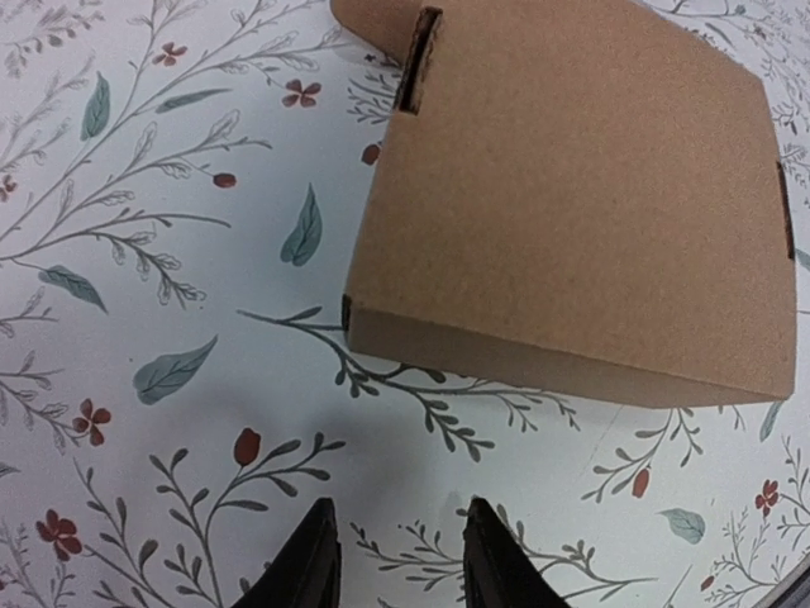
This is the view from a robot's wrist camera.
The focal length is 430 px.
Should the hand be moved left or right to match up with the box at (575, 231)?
right

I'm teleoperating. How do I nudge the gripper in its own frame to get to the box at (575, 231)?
right: 3.1 cm, then up: 6.7 cm, then forward: 0.9 cm

